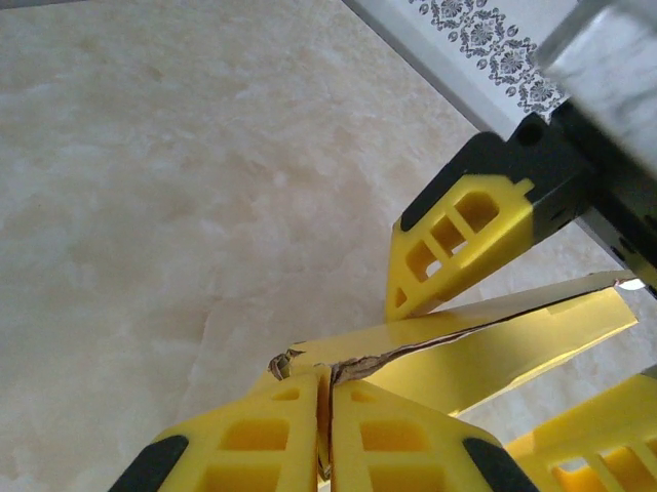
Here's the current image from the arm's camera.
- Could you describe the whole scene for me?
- Yellow and black gripper fingers are gathered around a yellow cardboard item with a ragged, torn edge. Beneath them is a pale beige surface with a mottled, marble-like look. In the upper right there is a white strip with a dark ornamental pattern, partly hidden by a blurry grey part.
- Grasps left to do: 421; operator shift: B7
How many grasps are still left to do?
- There are 421 grasps left to do.
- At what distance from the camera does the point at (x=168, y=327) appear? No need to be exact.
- approx. 22cm
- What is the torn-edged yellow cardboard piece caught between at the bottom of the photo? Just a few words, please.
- Two yellow gripper fingers
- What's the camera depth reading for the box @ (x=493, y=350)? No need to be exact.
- approx. 13cm
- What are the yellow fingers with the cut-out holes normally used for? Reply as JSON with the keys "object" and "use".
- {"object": "yellow gripper fingers", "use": "grasping and holding objects"}
